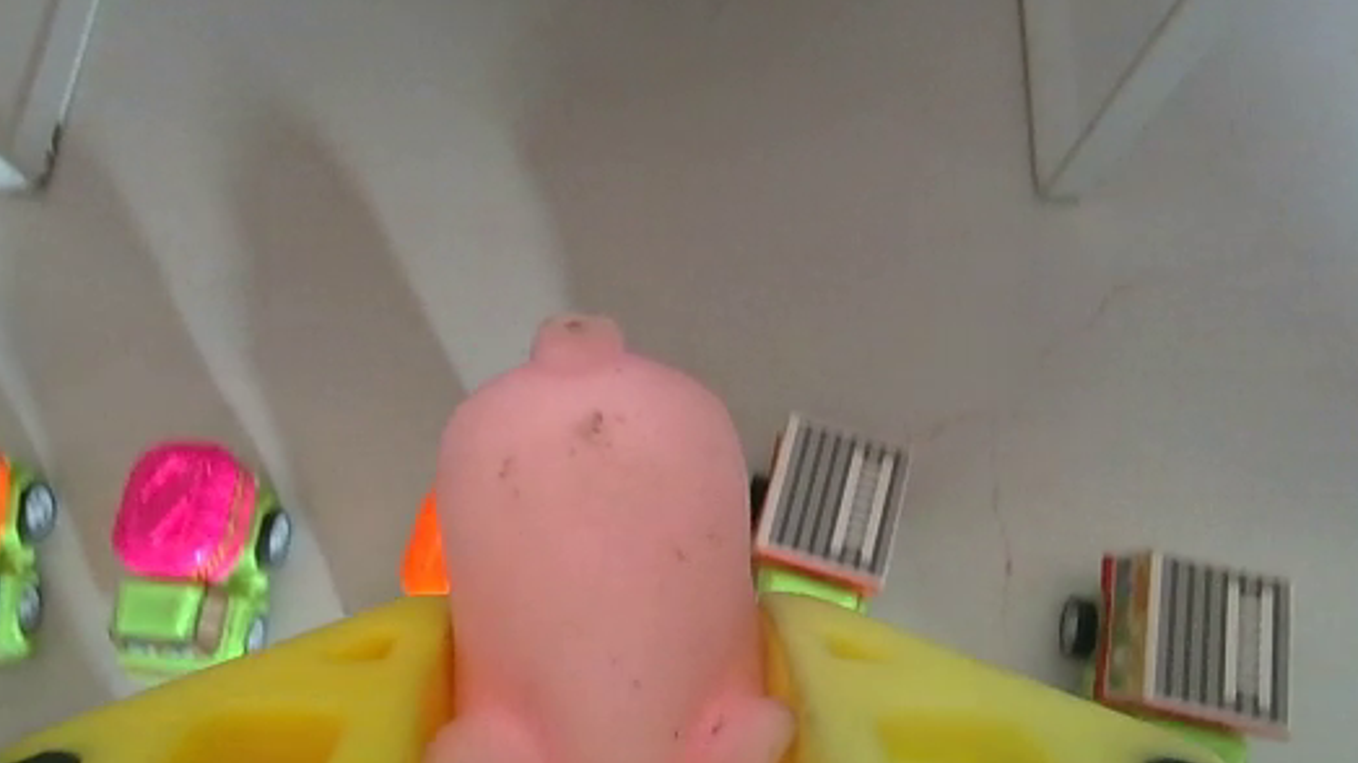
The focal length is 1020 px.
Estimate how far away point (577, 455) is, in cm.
8.3
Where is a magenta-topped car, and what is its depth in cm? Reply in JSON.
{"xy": [201, 533], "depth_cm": 21.3}
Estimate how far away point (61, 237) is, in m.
0.280
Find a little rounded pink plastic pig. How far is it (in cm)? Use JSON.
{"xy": [616, 738], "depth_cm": 7.7}
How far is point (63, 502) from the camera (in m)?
0.252
